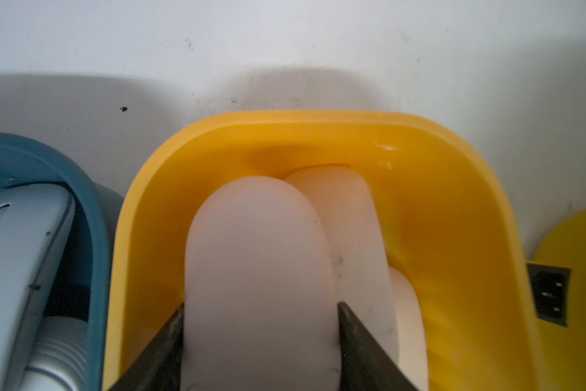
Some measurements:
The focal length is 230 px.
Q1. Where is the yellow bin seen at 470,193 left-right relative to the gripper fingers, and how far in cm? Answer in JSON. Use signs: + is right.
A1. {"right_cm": 9.7}

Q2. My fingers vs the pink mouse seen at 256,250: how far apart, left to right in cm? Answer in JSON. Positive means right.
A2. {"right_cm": -0.3}

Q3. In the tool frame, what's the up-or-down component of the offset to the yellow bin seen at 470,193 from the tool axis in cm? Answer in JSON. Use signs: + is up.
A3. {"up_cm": 3.5}

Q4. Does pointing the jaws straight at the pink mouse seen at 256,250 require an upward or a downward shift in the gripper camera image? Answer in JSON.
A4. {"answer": "up"}

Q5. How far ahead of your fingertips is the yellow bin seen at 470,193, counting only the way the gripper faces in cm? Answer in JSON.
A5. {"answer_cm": 3.3}

